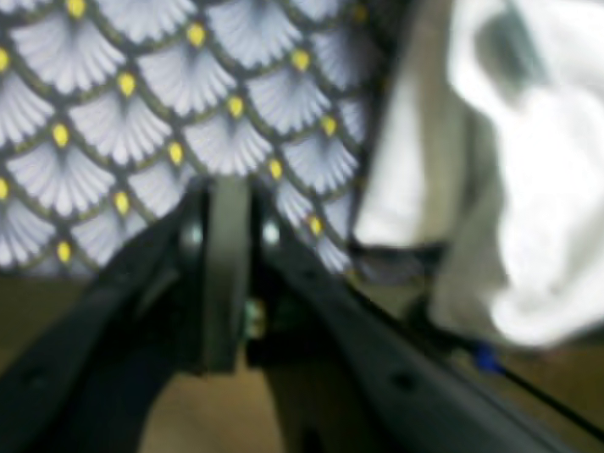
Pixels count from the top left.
the surface at (x=55, y=365) compared to the surface at (x=2, y=198), nearer: surface at (x=55, y=365)
the surface at (x=302, y=80) compared to the surface at (x=28, y=204), nearer: surface at (x=28, y=204)
the surface at (x=308, y=130) compared to the surface at (x=7, y=152), nearer: surface at (x=7, y=152)
measured depth of the surface at (x=296, y=188) (millimetres): 183
true distance the surface at (x=2, y=198) to the surface at (x=308, y=130) (millimetres): 111
the surface at (x=296, y=188) ↔ the surface at (x=55, y=365) distance (millimetres): 131
line length the surface at (x=28, y=204) to the surface at (x=302, y=80) (millimetres): 105
